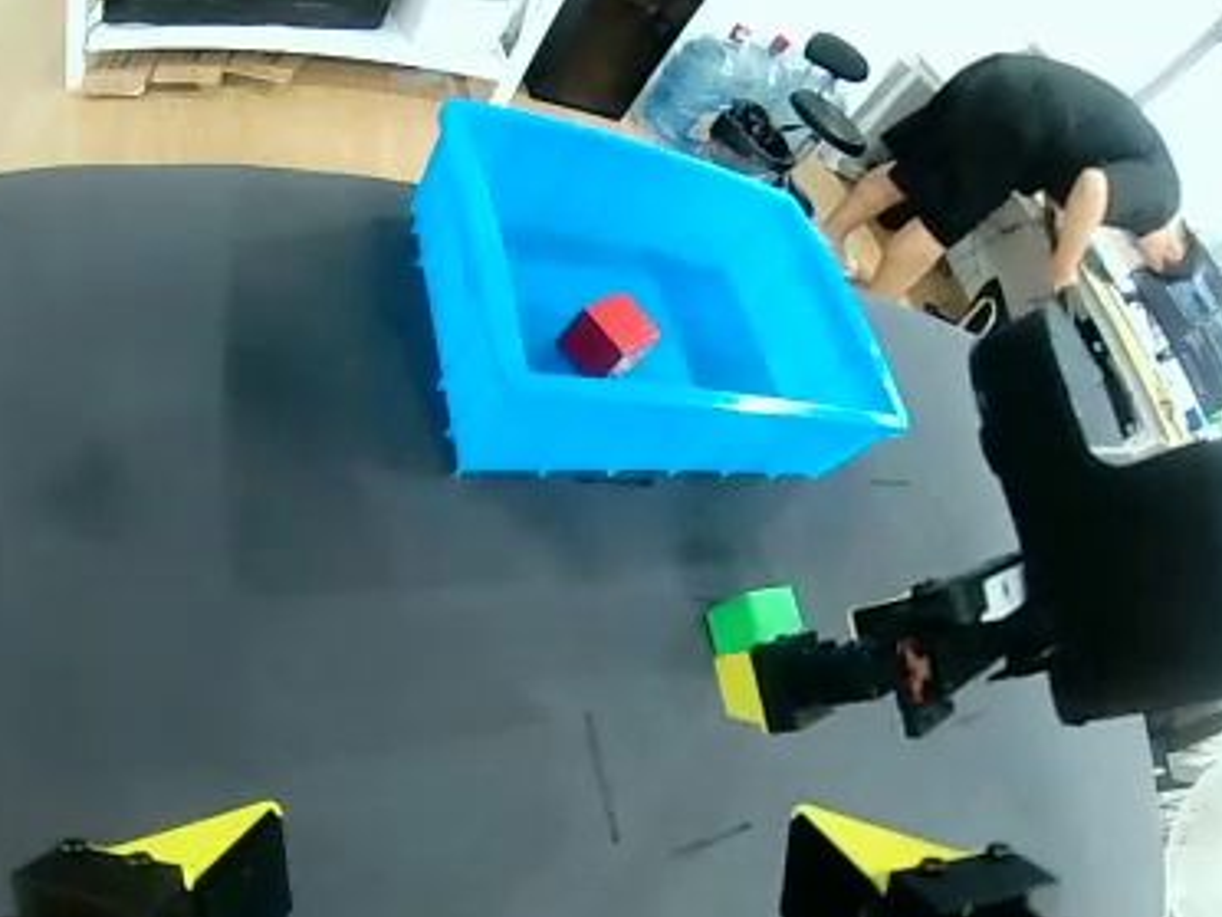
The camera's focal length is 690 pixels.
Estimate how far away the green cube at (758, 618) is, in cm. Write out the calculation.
Real size: about 3.9 cm
Endpoints: (712, 634), (796, 606)
Apparent size = sqrt((796 - 712)^2 + (634 - 606)^2) = 89 px
Depth = focal length * real size / apparent size = 690 * 3.9 / 89 = 30.2 cm
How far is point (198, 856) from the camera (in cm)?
8.2
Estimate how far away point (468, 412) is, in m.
0.255
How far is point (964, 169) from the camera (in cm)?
117.0
